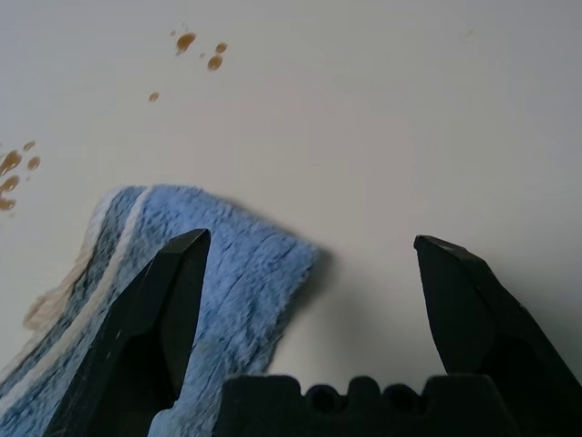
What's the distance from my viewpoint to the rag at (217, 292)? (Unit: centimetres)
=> 17.1 centimetres
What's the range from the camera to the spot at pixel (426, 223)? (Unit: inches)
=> 7.1 inches
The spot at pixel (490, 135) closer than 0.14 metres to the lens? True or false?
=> false
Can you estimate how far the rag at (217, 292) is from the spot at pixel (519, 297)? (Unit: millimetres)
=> 136 millimetres
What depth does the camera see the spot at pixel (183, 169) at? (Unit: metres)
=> 0.236 metres
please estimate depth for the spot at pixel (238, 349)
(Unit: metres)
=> 0.163 metres
